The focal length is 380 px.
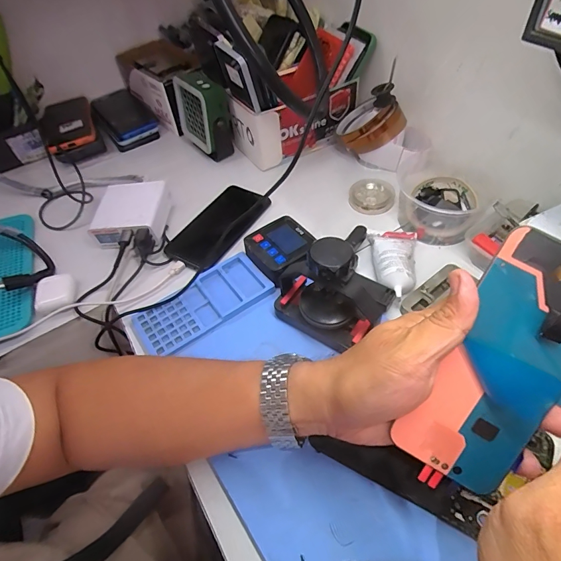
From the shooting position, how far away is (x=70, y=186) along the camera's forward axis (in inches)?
24.18

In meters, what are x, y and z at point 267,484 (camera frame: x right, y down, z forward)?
(-0.011, 0.167, 0.311)

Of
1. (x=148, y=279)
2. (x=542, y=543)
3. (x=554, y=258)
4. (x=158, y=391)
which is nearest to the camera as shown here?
(x=542, y=543)

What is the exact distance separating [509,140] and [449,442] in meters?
0.373

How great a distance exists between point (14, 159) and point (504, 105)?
0.765m

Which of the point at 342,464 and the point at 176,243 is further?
the point at 176,243

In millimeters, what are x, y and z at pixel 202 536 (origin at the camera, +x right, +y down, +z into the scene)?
(-101, 331, 490)

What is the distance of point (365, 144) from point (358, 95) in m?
0.105

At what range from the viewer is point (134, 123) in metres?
0.674

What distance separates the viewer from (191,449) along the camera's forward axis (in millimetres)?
292

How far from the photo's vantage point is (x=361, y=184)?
54.3 centimetres

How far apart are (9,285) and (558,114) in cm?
63.6

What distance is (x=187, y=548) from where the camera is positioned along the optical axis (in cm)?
46.8

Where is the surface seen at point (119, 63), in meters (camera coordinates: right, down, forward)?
(-0.308, -0.416, 0.728)

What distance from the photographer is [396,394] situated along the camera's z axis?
21.8 cm

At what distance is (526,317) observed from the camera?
9.02 inches

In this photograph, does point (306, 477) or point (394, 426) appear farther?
point (306, 477)

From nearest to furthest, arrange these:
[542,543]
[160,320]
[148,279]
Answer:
[542,543]
[160,320]
[148,279]

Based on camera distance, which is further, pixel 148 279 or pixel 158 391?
pixel 148 279

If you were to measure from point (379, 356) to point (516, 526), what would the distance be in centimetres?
9.7

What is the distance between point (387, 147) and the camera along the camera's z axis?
0.547 m

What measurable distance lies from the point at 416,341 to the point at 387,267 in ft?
0.669

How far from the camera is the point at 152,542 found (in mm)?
451
